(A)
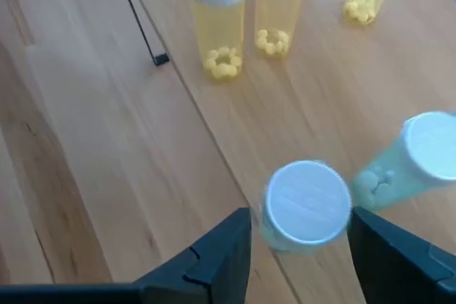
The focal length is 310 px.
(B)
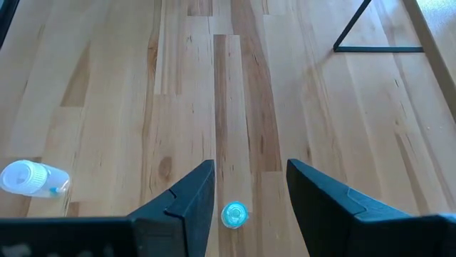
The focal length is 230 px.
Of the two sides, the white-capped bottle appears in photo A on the right.
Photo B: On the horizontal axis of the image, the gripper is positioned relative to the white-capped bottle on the right.
